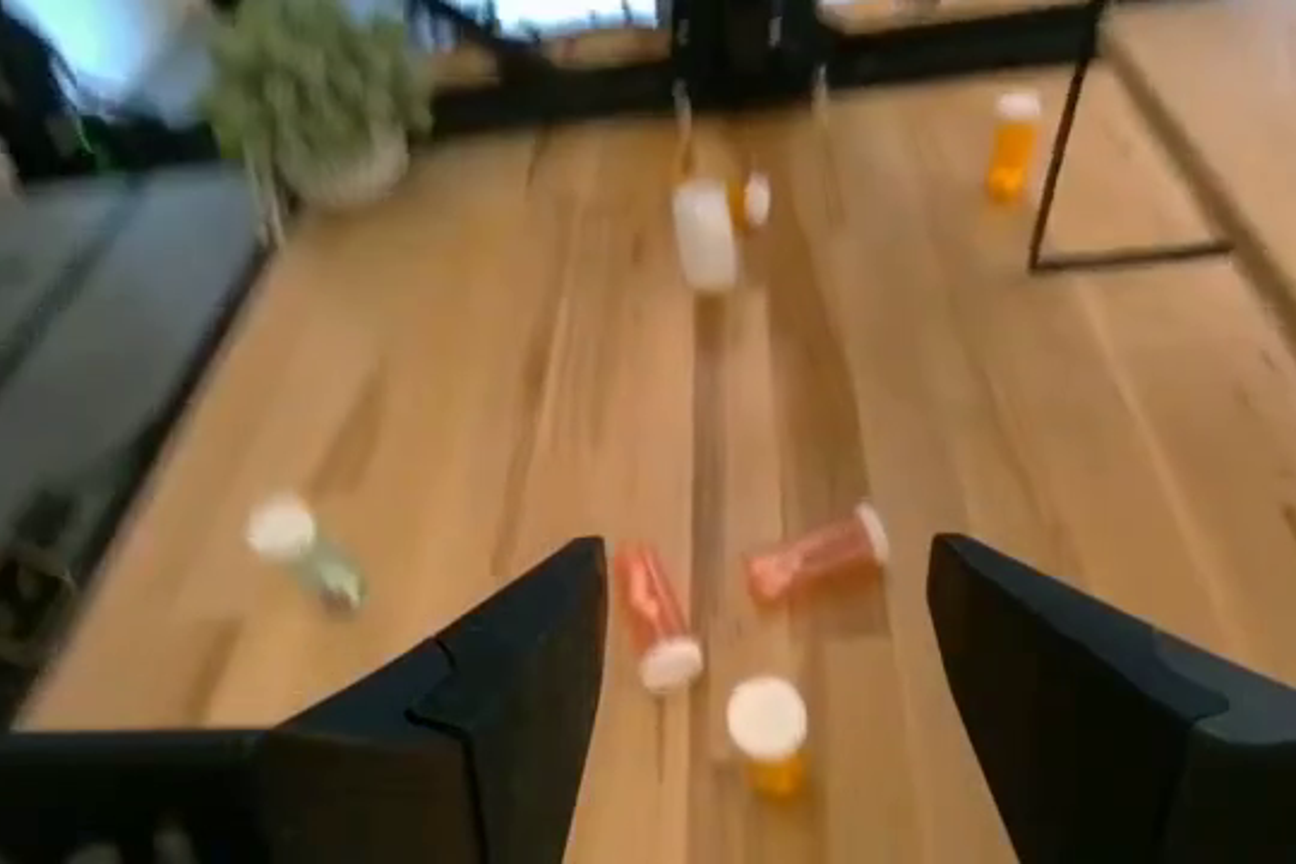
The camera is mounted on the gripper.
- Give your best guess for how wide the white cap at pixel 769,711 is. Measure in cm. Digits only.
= 2.6
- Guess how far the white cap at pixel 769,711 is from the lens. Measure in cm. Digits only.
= 25.8
